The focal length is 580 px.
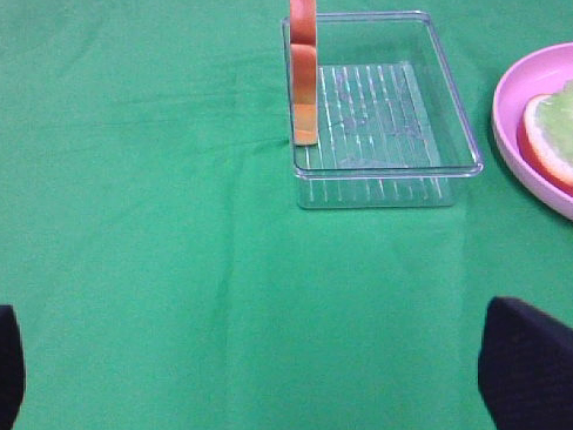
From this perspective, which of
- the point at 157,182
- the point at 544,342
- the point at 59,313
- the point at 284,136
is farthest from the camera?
the point at 284,136

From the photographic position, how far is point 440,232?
1.449 ft

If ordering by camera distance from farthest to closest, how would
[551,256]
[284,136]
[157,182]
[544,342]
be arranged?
[284,136] > [157,182] > [551,256] > [544,342]

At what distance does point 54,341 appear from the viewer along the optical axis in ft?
1.247

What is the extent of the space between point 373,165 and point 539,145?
12.5cm

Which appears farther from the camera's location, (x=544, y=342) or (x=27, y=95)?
(x=27, y=95)

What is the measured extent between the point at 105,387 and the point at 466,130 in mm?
307

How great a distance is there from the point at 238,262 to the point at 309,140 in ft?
0.415

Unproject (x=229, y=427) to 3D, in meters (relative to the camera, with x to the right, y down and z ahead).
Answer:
(-0.034, 0.126, 0.352)

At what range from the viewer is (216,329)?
38.9 cm

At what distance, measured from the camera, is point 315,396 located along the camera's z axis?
0.365 meters

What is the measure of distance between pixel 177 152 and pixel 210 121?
0.044m

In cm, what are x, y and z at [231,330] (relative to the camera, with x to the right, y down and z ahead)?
(-3.7, 7.7, 38.9)

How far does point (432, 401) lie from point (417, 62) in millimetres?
315

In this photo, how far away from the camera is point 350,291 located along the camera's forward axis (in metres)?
0.409

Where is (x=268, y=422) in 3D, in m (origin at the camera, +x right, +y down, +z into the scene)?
(-0.011, 0.124, 0.355)

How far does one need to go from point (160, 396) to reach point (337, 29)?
0.356 meters

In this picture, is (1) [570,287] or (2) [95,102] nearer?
(1) [570,287]

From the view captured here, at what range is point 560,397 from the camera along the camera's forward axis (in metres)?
0.099

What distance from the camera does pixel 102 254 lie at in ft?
1.382

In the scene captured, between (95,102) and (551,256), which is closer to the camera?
(551,256)

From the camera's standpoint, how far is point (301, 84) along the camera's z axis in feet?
1.428

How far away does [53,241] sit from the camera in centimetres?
42.7
